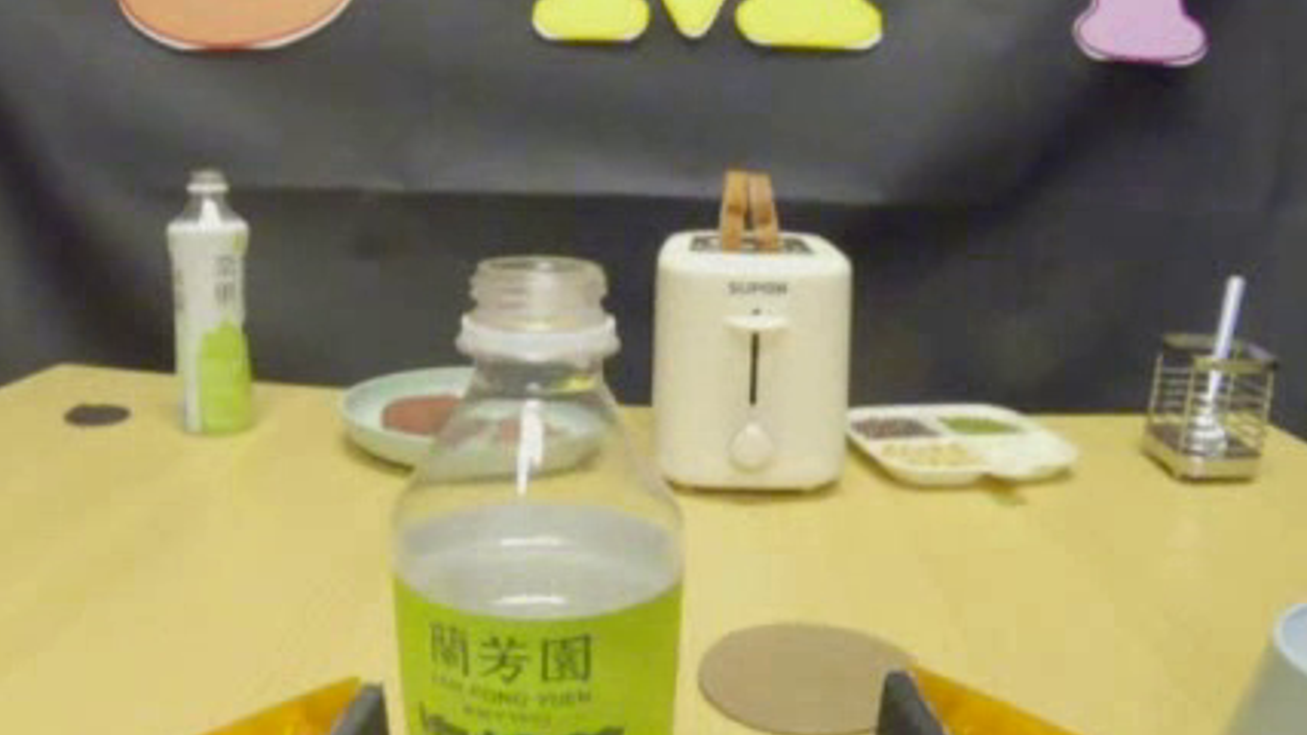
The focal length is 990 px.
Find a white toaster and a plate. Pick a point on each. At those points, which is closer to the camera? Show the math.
White toaster: pixel (754, 310), depth ≈ 59.3 cm
Plate: pixel (426, 387), depth ≈ 76.6 cm
Depths: 59.3 < 76.6
Closer to the camera: white toaster
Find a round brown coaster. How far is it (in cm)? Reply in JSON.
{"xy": [794, 672], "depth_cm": 37.0}
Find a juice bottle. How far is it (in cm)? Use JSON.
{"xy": [537, 519], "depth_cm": 17.0}
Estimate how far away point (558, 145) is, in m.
0.905
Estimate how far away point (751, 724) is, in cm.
32.9
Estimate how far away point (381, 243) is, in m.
0.893
